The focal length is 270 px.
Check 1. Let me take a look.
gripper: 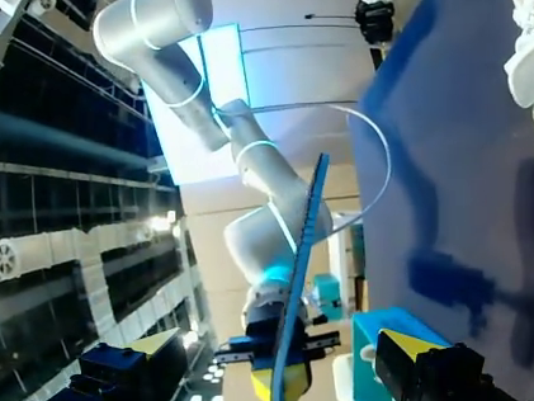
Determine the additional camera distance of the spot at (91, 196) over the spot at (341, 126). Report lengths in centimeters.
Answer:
205 cm
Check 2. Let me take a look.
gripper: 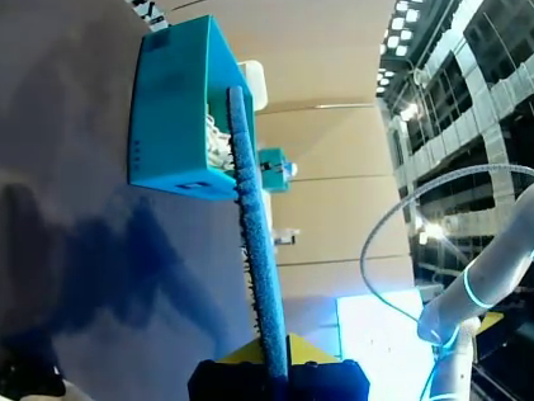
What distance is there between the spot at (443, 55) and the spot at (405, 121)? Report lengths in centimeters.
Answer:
249 cm
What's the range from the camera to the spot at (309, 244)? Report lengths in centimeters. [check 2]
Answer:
225 cm
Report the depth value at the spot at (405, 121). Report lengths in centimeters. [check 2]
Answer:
673 cm
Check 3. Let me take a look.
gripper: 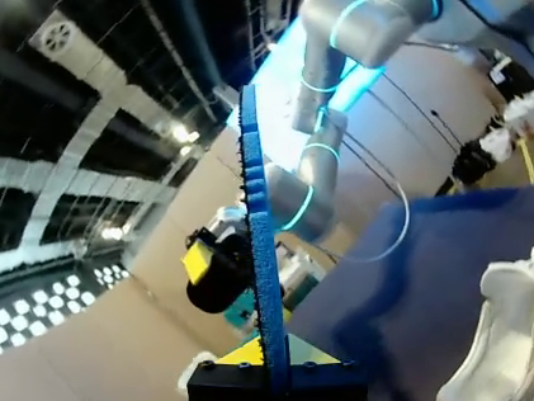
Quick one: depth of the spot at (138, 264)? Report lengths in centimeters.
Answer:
258 cm
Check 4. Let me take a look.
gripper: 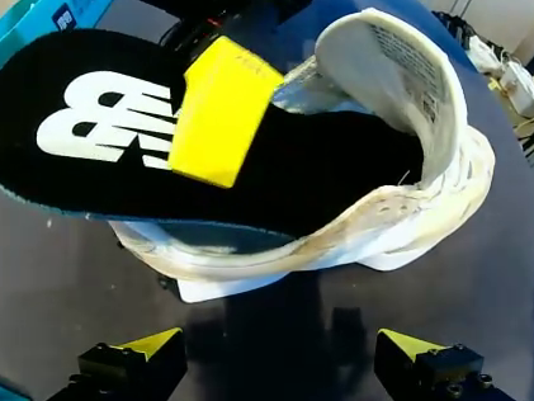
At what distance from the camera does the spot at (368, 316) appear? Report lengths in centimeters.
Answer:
18 cm
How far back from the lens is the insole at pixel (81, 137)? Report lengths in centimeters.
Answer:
5 cm
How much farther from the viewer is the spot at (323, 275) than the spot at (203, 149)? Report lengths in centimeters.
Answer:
12 cm
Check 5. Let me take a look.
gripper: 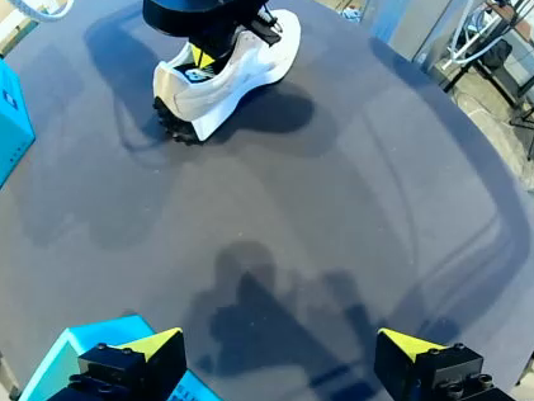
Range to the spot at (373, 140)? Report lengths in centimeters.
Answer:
37 cm
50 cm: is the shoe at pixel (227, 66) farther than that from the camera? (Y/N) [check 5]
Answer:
N
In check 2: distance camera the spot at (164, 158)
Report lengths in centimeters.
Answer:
37 cm
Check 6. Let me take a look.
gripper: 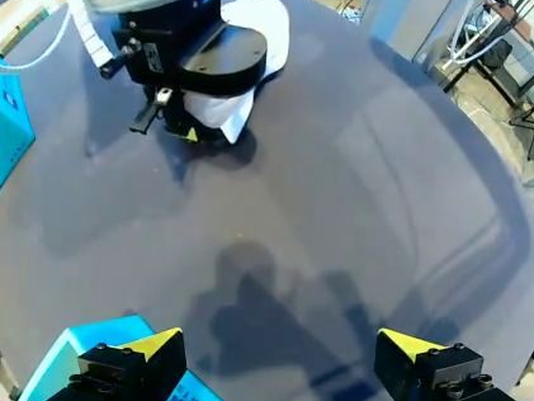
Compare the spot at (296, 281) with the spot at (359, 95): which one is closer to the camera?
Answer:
The spot at (296, 281)
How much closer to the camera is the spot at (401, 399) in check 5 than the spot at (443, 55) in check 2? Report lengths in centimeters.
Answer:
443 cm
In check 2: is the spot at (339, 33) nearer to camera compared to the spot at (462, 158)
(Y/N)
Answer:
Y
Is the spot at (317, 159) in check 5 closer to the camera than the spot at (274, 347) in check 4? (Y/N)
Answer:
N
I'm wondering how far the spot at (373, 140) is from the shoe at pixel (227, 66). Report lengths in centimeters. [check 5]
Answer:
23 cm
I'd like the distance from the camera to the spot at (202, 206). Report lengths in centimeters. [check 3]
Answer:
240 cm
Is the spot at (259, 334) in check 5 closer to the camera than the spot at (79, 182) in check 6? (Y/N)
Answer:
Y
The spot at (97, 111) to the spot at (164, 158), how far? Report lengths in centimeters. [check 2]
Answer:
13 cm
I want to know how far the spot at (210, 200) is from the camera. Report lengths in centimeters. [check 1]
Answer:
226 cm
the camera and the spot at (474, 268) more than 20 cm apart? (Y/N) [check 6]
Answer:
Y
